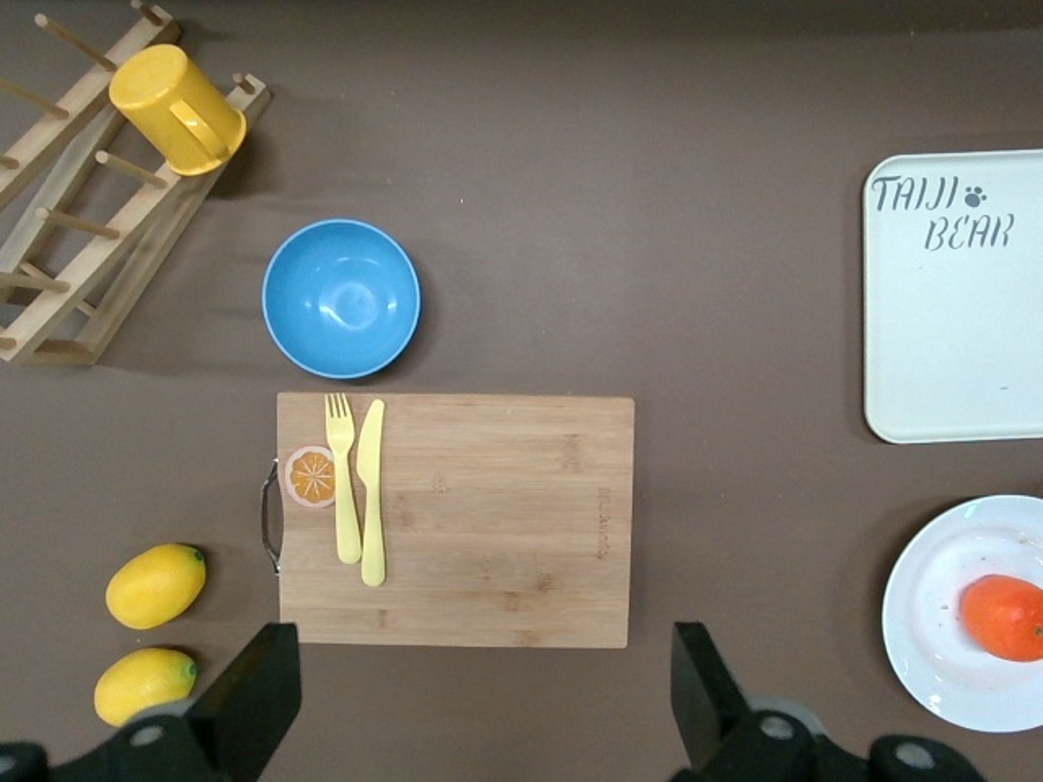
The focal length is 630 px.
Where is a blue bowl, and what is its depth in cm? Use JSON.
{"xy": [343, 289], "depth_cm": 57.6}
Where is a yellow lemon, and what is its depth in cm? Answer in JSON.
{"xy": [157, 585], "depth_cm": 55.5}
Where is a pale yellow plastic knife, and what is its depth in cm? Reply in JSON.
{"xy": [367, 460], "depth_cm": 58.3}
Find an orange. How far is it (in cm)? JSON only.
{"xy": [310, 465], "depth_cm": 58.4}
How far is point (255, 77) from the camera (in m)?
0.558
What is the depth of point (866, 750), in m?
0.616
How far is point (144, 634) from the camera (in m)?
0.608
